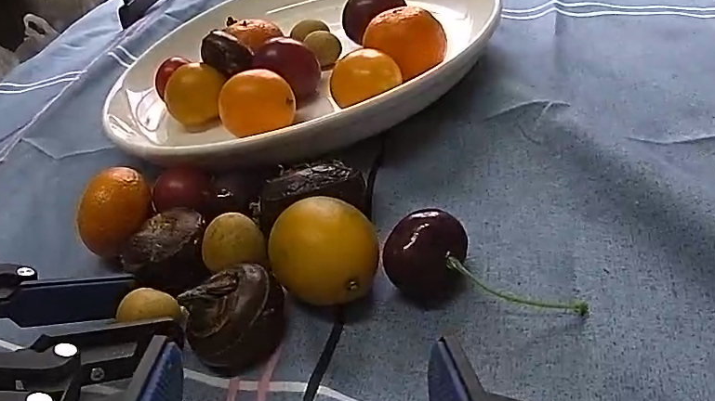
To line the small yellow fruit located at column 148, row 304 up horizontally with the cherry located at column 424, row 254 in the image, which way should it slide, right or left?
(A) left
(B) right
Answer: B
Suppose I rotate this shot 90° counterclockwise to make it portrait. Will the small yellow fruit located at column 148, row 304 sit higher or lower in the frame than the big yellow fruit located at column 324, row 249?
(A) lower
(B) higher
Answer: A
